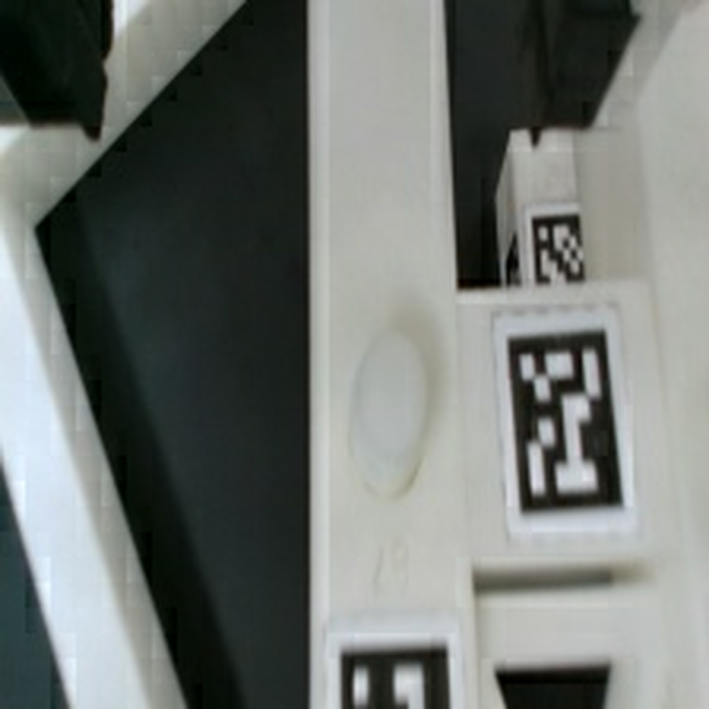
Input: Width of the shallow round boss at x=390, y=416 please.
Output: 1.3cm.
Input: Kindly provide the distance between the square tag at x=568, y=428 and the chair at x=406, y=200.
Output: 4.2cm.
